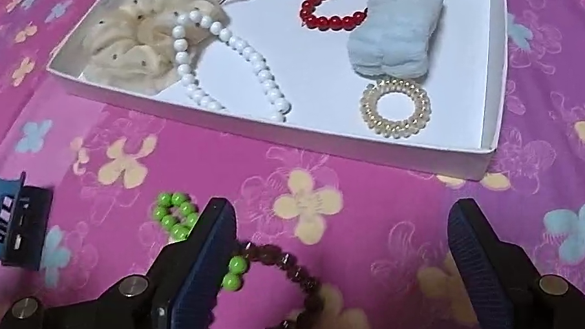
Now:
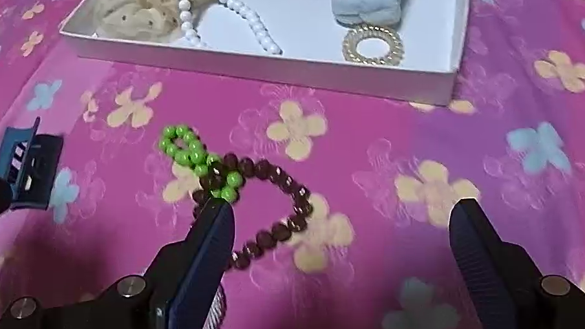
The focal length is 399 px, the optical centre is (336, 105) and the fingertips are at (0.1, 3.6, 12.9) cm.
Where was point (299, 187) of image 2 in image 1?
[310, 278]
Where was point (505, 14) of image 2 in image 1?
[542, 62]
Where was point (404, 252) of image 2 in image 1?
out of view
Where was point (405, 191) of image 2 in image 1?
[429, 285]
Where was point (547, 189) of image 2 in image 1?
[584, 282]
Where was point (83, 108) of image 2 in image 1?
[73, 157]
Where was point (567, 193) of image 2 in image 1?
out of view
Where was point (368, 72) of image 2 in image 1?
[392, 146]
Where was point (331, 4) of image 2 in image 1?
[347, 51]
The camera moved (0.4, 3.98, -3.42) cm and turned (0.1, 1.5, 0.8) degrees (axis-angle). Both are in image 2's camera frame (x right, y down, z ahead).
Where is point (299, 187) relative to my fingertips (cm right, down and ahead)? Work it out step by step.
Same point in image 1: (310, 278)
Lens distortion: too large to triangulate
Depth ≈ 21.4 cm
Right of the camera = (x - centre x) · depth / focal length = (299 - 336) · 21.4 / 399 = -2.0 cm
Down from the camera = (y - centre y) · depth / focal length = (187 - 105) · 21.4 / 399 = 4.4 cm
Offset = (right, down, depth) - fingertips = (-2.0, 4.4, 21.4) - (0.1, 3.6, 12.9) = (-2.1, 0.8, 8.5) cm
Would the fingertips close on that exact spot? no
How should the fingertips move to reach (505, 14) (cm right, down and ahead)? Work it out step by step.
Same point in image 1: (542, 62)
Lens distortion: too large to triangulate
Depth ≈ 28.5 cm
Right of the camera ≈ 13.1 cm
Down from the camera ≈ -7.0 cm
Offset = (right, down, depth) - fingertips = (13.1, -7.0, 28.5) - (0.1, 3.6, 12.9) = (13.0, -10.6, 15.6) cm
Would the fingertips close on that exact spot? no
